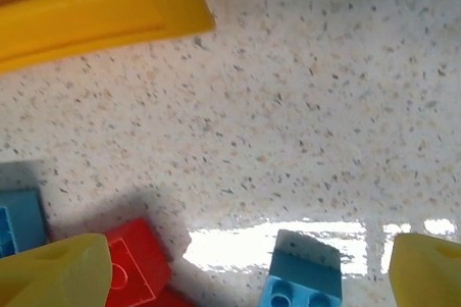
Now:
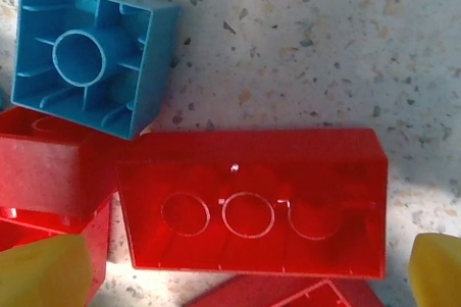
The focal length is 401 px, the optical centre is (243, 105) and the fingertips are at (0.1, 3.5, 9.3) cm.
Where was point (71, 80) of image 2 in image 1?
out of view
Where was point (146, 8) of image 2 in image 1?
[3, 206]
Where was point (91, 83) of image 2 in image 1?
out of view
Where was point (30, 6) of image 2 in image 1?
out of view
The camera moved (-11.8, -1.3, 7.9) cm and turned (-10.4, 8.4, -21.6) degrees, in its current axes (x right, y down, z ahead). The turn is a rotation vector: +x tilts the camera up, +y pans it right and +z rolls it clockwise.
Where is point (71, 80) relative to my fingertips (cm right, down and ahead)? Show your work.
In image 1: out of view, so can't triangulate
Estimated depth ≈ 9.3 cm
Right of the camera = (x − centre x) × depth ÷ focal length = (71 − 243) × 9.3 ÷ 401 = -4.0 cm
Down from the camera = (y − centre y) × depth ÷ focal length = (80 − 105) × 9.3 ÷ 401 = -0.6 cm
From the fingertips = (right, down, depth) − fingertips = (-4.0, -0.6, 9.3) − (0.1, 3.5, 9.3) = (-4.1, -4.1, 0.0) cm
Between the fingers? no
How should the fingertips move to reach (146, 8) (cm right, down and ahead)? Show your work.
In image 1: (3, 206)
Lens distortion: small
Corrected for the turn = (3, 206) rotated by (10.4, -8.4, 21.6) degrees = (-91, 24)
Parallax in x = -91 − 146 = -237 px
Pixels from centre = -91 − 243 = -334 px
Depth = (focal length × move right − pixels from centre × move ahead) ÷ parallax = (401 × (-11.8) − (-334) × 7.9) ÷ (-237) = (-4731.8 − (-2638.6)) ÷ (-237) = -2093.2 ÷ (-237) = 8.8 cm
Right of the camera = (x − centre x) × depth ÷ focal length = (146 − 243) × 8.8 ÷ 401 = -2.1 cm
Down from the camera = (y − centre y) × depth ÷ focal length = (8 − 105) × 8.8 ÷ 401 = -2.1 cm
From the fingertips = (right, down, depth) − fingertips = (-2.1, -2.1, 8.8) − (0.1, 3.5, 9.3) = (-2.2, -5.6, -0.5) cm
Between the fingers? no
